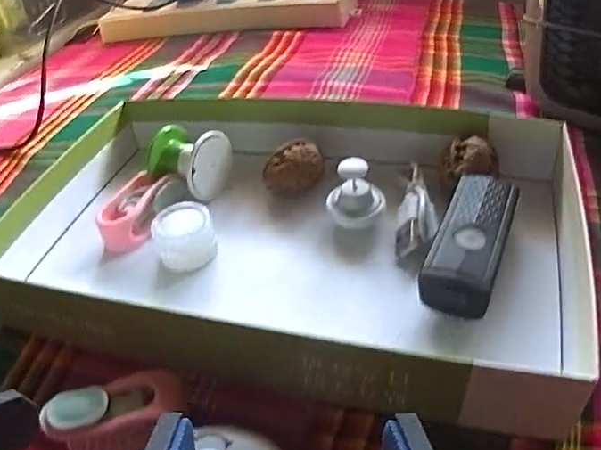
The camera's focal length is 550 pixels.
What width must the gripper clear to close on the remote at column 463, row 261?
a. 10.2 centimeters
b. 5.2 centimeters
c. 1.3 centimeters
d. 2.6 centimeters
d

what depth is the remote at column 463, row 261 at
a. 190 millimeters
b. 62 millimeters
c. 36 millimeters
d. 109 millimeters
a

